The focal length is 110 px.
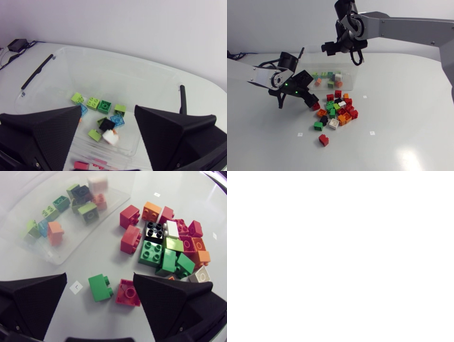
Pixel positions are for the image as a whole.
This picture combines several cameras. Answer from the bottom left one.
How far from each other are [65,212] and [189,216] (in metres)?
0.27

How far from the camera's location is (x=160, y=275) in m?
0.15

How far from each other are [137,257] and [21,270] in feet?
0.77

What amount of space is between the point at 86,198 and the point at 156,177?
31.0 centimetres

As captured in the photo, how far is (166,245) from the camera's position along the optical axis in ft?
0.47

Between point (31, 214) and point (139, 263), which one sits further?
point (139, 263)

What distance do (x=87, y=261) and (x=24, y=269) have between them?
5.60 inches

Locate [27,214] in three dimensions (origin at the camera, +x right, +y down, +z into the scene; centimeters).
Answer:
(-7.2, -3.5, 6.4)

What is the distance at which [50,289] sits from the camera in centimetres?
6.8

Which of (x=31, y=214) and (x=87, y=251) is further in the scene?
(x=87, y=251)

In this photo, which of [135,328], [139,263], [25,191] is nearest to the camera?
[25,191]

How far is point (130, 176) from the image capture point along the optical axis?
16.6 centimetres

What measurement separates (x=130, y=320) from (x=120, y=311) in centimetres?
2.0

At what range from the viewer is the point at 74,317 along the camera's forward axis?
5.41 inches

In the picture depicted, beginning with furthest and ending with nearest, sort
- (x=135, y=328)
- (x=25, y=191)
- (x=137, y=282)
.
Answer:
(x=135, y=328) > (x=137, y=282) > (x=25, y=191)

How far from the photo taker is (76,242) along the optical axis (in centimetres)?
16.9

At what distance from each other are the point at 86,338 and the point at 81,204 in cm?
18.8

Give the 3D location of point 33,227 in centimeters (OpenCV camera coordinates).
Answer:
(-7.6, -2.7, 7.9)

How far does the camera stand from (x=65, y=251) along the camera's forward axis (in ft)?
0.51

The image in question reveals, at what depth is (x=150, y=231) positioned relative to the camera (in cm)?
16.7

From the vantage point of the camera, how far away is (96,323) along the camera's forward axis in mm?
134

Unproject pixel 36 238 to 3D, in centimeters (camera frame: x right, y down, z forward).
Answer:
(-8.1, -1.8, 9.1)
